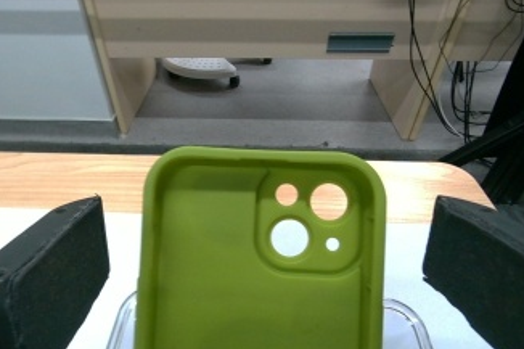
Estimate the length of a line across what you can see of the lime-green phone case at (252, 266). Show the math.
True span: about 7.9 cm
Edge pixels: (142, 262), (383, 271)
Apparent span = sqrt((383 - 142)^2 + (271 - 262)^2) = 241 px
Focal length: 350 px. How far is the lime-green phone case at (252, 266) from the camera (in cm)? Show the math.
Distance from the camera = focal length * true span / apparent span = 350 * 7.9 / 241 = 11.5 cm
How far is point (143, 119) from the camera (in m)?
1.554
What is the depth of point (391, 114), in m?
1.519
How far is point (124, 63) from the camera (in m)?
1.422
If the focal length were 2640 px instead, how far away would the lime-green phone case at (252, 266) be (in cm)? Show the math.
Distance from the camera = focal length * true span / apparent span = 2640 * 7.9 / 241 = 86.5 cm
